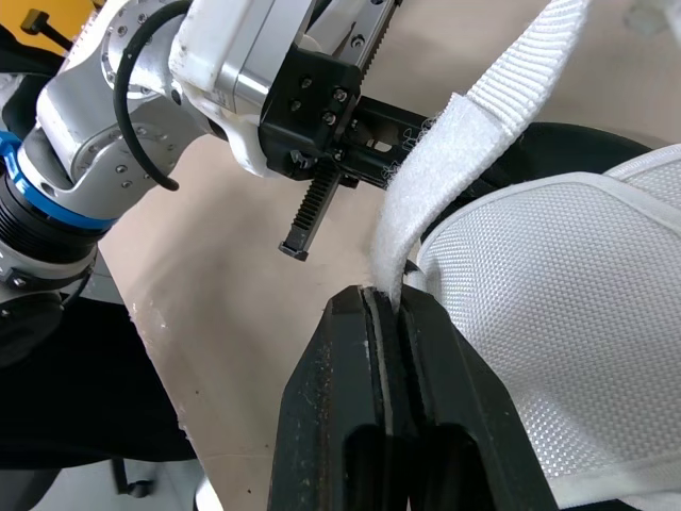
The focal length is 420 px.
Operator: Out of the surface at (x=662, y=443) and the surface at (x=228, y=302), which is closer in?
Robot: the surface at (x=662, y=443)
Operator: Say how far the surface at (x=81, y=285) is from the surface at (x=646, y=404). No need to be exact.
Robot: approximately 12 inches
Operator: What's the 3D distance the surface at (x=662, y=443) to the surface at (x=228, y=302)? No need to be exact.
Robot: approximately 9 inches
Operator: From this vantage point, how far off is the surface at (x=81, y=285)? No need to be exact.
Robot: approximately 11 inches
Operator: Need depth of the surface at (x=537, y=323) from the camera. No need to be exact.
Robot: approximately 5 inches
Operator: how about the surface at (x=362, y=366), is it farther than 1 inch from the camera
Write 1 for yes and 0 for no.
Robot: 1
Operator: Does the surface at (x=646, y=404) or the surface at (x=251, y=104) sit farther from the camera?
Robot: the surface at (x=251, y=104)
